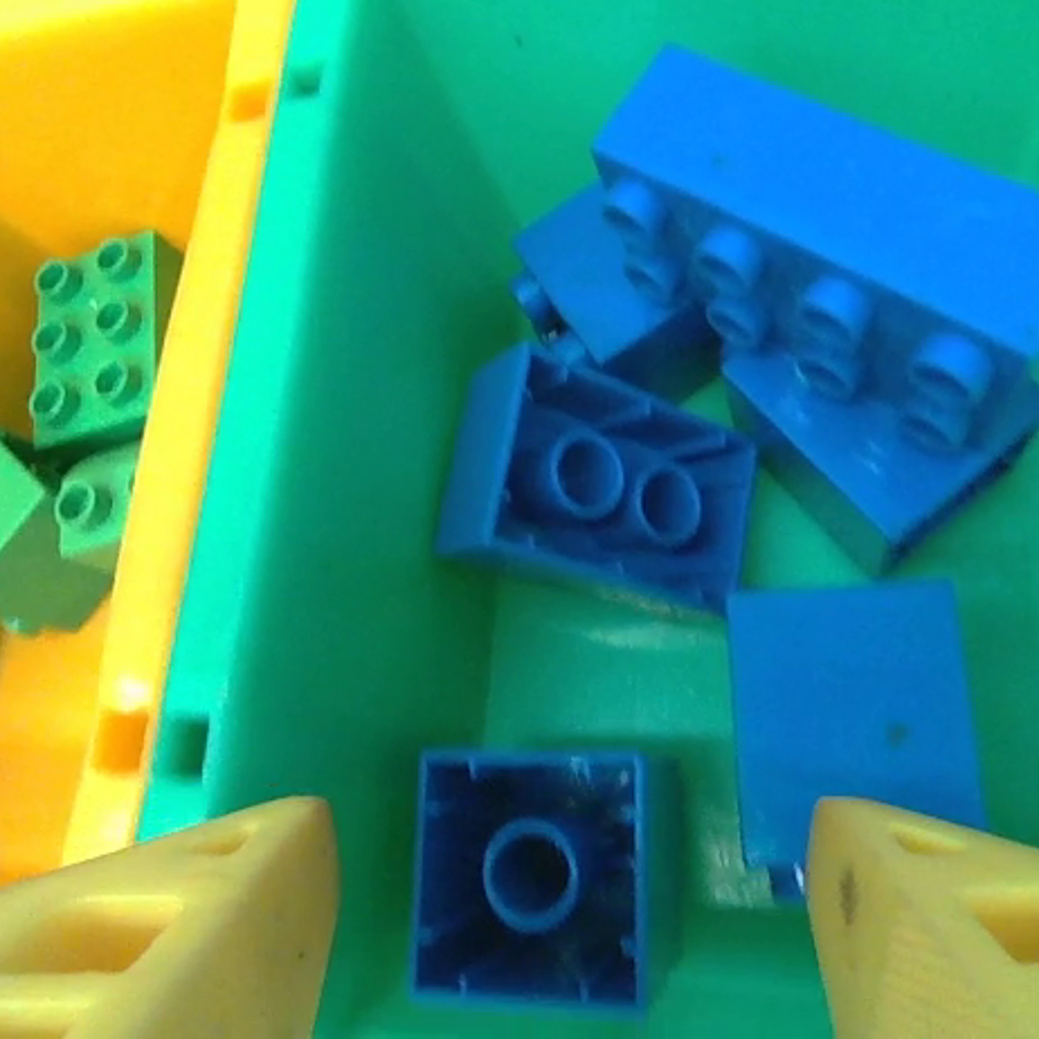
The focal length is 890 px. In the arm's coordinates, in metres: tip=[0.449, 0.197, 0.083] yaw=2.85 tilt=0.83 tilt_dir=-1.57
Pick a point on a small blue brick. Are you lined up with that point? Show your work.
Small blue brick: at (527, 882)
Going straight down, the gripper lands at: (637, 836)
Gap right in the image ≈ -0.015 m
Gap up in the image ≈ -0.006 m
Image right, in the arm's axes = (cos(yaw), sin(yaw)) = (cos(2.85), sin(2.85)) = (-0.958, 0.287)
Image up, in the arm's axes = (-sin(yaw), cos(yaw)) = (-0.287, -0.958)
Move = gap right · image right + gap up · image up = -0.015 · (-0.958, 0.287) + (-0.006) · (-0.287, -0.958) = (0.016, 0.001) m
New position = tip + move = (0.449, 0.197) + (0.016, 0.001) = (0.465, 0.198) m
Length of the move = √(0.016² + 0.001²) = 0.016 m
Lined up (within 0.02 m)? 0.016 < 0.02, so yes
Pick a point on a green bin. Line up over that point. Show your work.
Green bin: at (365, 230)
Going straight down, the gripper lands at: (637, 836)
Gap right in the image ≈ -0.027 m
Gap up in the image ≈ 0.080 m
Image right, in the arm's axes = (cos(yaw), sin(yaw)) = (cos(2.85), sin(2.85)) = (-0.958, 0.287)
Image up, in the arm's axes = (-sin(yaw), cos(yaw)) = (-0.287, -0.958)
Move = gap right · image right + gap up · image up = -0.027 · (-0.958, 0.287) + 0.080 · (-0.287, -0.958) = (0.003, -0.084) m
New position = tip + move = (0.449, 0.197) + (0.003, -0.084) = (0.452, 0.113) m
Length of the move = √(0.003² + (-0.084)²) = 0.084 m
Lined up before moving (within 0.02 m)? 0.084 ≥ 0.02, so no
